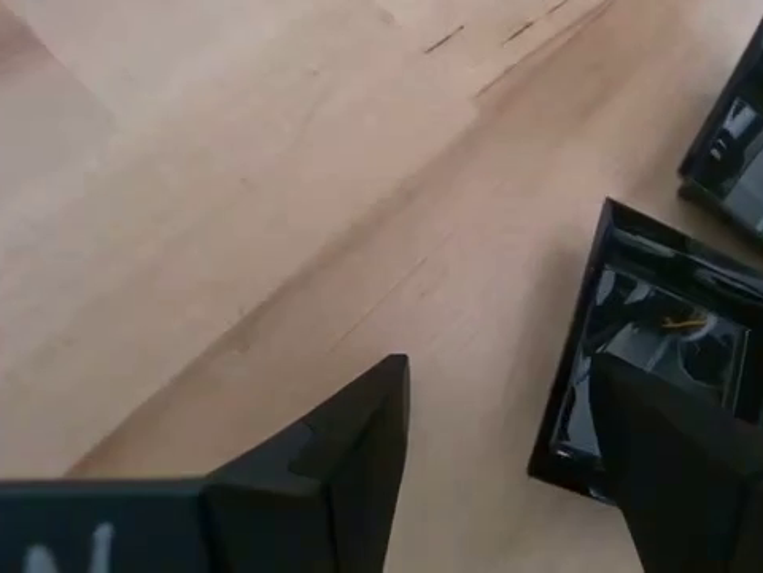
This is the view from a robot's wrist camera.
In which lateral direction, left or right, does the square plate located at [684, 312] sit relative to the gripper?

To line up with the square plate located at [684, 312], the gripper must shift right.

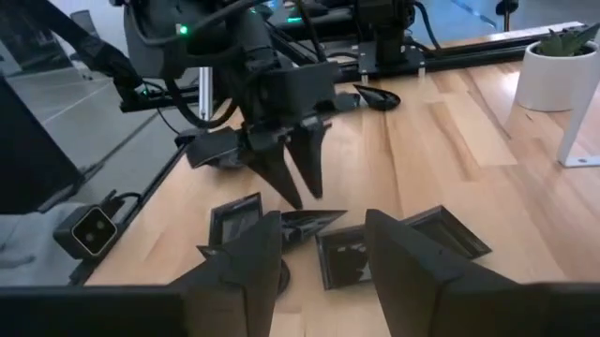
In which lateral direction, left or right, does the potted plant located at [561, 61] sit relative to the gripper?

To line up with the potted plant located at [561, 61], the gripper must shift right.

